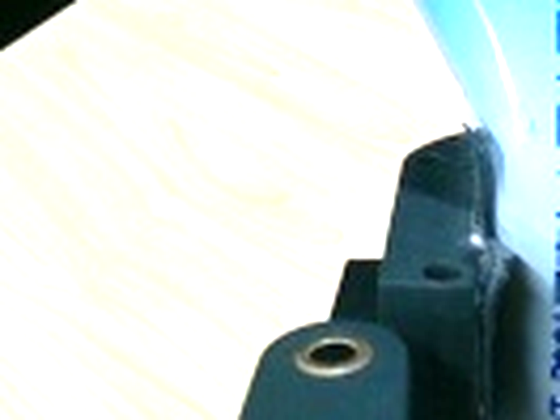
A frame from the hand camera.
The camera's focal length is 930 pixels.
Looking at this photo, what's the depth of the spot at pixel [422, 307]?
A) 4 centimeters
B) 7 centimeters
B) 7 centimeters
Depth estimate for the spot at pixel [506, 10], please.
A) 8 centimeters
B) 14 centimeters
A) 8 centimeters
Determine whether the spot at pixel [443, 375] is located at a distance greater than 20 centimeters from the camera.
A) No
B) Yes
A) No
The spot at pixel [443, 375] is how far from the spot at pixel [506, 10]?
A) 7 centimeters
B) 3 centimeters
B) 3 centimeters
